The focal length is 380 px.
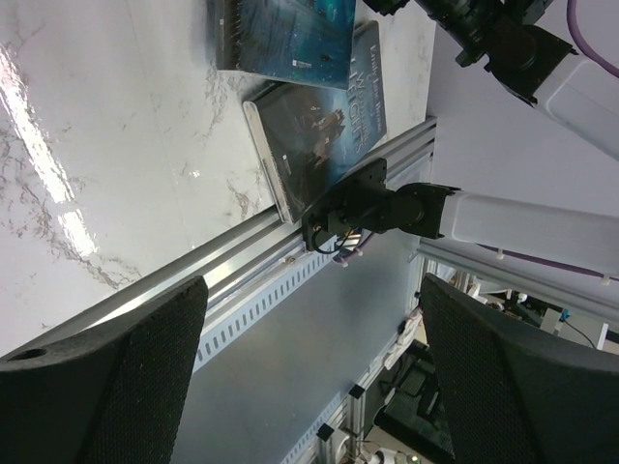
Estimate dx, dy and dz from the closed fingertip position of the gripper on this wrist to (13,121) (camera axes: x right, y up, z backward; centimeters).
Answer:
(-17.7, 8.5, -7.2)

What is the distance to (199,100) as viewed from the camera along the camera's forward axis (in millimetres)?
315

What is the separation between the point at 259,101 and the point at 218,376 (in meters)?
0.310

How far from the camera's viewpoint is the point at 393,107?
57.8 centimetres

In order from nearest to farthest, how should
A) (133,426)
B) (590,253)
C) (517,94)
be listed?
(133,426) → (590,253) → (517,94)

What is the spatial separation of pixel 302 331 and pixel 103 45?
43.5cm

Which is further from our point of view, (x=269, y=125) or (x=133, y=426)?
(x=269, y=125)

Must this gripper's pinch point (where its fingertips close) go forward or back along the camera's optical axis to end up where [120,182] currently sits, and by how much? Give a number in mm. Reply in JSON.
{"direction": "forward", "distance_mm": 134}

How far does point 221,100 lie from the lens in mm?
330

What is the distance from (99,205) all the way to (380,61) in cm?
37.0

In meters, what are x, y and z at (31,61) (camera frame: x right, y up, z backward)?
(-0.166, 0.101, -0.219)

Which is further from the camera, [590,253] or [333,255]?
[333,255]

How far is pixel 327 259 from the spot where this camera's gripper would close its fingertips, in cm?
41.1

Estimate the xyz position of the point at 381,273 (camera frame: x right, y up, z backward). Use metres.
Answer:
(0.130, -0.078, -0.743)

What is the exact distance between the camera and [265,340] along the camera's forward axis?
49.7cm

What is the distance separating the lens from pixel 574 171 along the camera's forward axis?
621 mm

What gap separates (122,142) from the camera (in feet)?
0.903

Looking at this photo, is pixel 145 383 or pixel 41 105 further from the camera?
pixel 41 105

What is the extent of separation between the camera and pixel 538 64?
1.234ft

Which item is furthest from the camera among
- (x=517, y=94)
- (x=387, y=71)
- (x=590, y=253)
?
(x=387, y=71)

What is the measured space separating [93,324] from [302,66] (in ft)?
0.927

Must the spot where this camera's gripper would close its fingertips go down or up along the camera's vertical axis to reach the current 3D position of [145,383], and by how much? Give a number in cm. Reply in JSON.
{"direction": "down", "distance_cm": 1.9}

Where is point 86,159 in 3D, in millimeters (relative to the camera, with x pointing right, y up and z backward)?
(-158, 51, -260)

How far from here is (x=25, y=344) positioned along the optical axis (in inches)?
10.47

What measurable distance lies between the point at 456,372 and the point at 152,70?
28.1 centimetres

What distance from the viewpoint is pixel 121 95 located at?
10.41 inches

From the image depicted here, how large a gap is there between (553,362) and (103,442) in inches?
3.48
